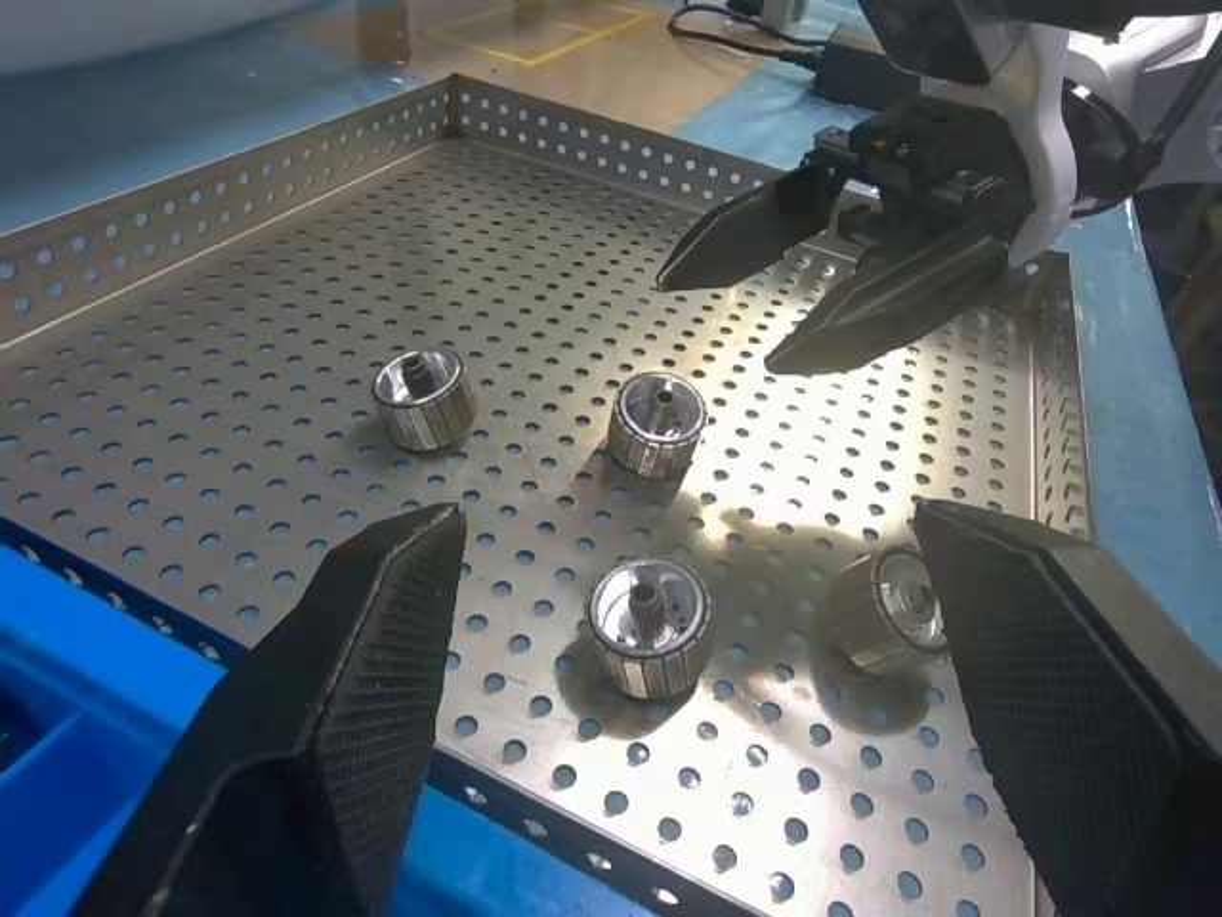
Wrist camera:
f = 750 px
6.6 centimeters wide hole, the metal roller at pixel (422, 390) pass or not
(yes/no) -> yes
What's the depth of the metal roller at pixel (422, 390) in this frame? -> 27.0 centimeters
